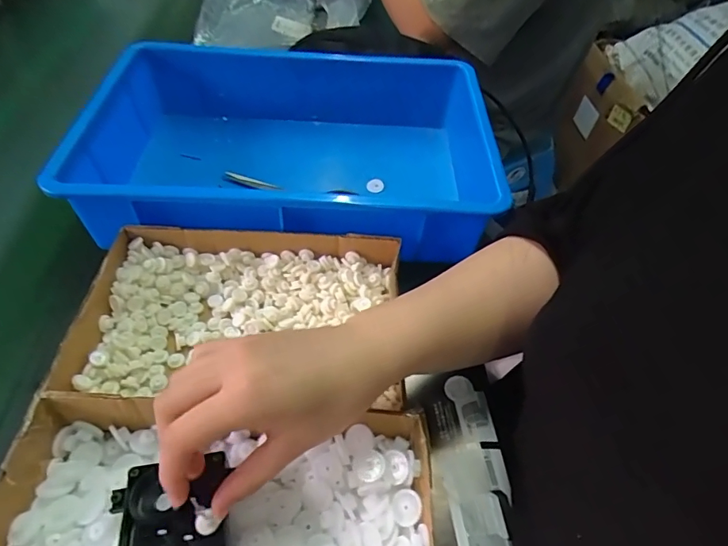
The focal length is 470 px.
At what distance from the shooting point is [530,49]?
2.300 feet

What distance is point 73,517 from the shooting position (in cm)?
29.6

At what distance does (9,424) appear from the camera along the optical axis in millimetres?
357

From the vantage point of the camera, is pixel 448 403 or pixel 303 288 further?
pixel 303 288

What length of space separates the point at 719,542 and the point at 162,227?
1.449 feet

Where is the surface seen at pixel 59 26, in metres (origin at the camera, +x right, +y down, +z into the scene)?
(-0.659, -0.534, 1.017)

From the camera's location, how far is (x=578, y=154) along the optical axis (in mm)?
1354

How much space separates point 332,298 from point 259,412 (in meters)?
0.178

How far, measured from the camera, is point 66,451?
1.075ft

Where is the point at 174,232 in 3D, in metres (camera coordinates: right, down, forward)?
(-0.170, -0.036, 0.419)

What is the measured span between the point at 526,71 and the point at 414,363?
62.1cm

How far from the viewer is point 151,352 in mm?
386

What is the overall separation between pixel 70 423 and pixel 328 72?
445 mm

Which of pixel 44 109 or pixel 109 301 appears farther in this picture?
pixel 44 109

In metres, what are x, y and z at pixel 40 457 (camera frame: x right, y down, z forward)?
(-0.212, 0.121, 0.307)

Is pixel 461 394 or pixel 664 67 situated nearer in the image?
pixel 461 394

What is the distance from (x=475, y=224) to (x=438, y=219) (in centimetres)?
3.5

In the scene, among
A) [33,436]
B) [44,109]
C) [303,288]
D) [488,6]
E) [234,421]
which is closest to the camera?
[234,421]

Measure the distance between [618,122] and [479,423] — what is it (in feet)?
3.813

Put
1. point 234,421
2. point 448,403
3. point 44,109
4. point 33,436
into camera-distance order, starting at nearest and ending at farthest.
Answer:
point 234,421, point 33,436, point 448,403, point 44,109

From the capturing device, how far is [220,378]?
25.5 centimetres

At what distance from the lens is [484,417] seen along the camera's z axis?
377 millimetres

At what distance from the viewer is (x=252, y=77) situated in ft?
1.833
